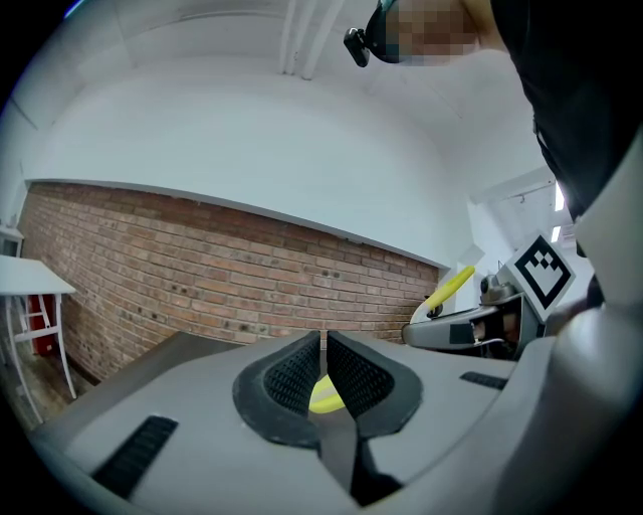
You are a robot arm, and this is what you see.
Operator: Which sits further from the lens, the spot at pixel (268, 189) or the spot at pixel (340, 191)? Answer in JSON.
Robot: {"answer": "spot at pixel (340, 191)"}
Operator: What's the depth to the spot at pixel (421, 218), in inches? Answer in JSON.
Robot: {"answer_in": 41.0}
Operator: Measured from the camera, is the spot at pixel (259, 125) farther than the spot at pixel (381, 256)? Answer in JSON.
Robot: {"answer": false}
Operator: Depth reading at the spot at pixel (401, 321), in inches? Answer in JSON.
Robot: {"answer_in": 40.0}
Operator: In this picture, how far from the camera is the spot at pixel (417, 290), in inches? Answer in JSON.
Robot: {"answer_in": 44.1}
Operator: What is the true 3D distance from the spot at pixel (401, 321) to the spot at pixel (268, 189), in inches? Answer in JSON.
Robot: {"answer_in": 48.3}
